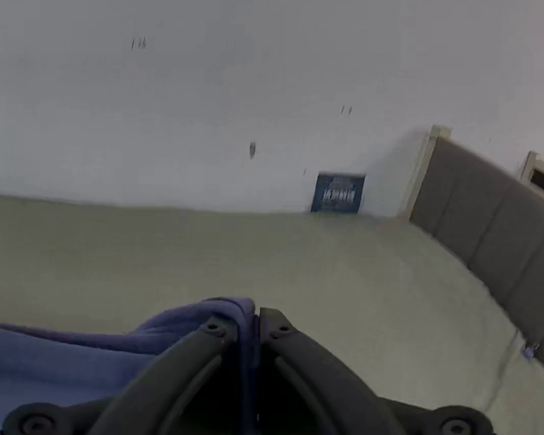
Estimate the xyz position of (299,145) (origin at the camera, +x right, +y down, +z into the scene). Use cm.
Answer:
(8.3, -21.4, 84.7)

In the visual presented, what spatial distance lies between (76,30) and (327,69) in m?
0.704

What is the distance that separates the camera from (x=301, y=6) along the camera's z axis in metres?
0.621

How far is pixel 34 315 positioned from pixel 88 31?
2.228ft

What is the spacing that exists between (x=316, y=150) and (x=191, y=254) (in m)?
0.495

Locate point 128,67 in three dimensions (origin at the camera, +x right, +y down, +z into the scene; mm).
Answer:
(-375, -385, 626)

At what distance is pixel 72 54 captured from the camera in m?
0.567

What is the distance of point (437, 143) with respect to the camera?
2.824 feet

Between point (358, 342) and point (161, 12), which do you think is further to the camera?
point (161, 12)

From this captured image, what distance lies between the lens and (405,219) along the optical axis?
88.4cm

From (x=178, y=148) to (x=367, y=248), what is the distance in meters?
0.582

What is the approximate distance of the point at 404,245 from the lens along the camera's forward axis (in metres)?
0.744

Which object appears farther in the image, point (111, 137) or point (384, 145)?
point (384, 145)

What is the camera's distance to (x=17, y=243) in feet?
1.598

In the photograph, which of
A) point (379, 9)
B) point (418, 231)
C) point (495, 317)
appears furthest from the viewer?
point (418, 231)

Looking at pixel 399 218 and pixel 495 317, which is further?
pixel 399 218

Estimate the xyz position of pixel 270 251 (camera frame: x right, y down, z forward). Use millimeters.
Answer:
(-3, 77, 658)

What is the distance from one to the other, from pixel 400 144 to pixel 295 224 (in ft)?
1.561

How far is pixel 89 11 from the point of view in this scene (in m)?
0.514

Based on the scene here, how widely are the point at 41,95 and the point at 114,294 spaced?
62.3 centimetres

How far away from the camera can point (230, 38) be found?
0.639 meters

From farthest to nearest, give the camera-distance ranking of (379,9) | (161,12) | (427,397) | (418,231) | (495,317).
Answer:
1. (418,231)
2. (379,9)
3. (161,12)
4. (495,317)
5. (427,397)

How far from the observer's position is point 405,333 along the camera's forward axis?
19.21 inches
